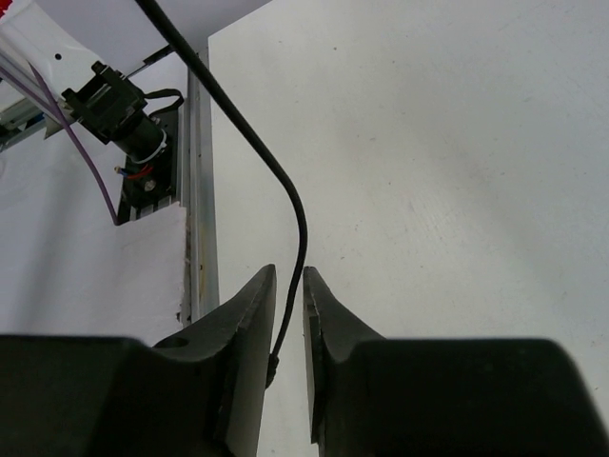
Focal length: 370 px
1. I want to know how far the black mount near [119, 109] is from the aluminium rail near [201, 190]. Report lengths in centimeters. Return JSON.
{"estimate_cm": 14.3}
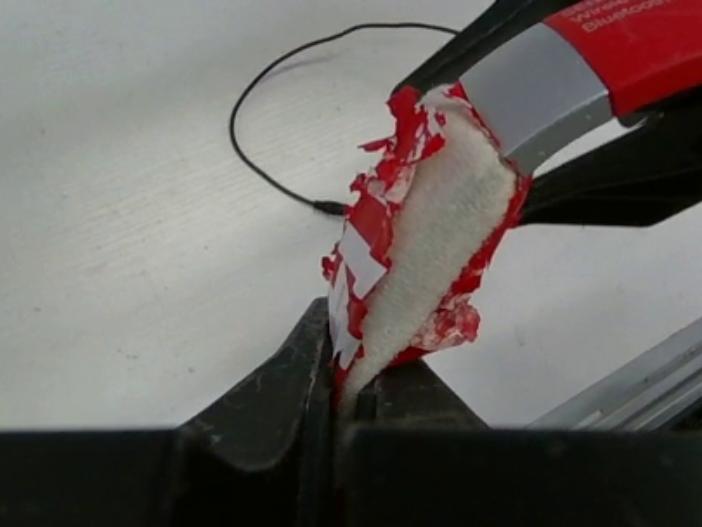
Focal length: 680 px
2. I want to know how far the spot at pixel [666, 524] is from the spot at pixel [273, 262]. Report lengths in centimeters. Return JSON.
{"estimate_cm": 39.6}
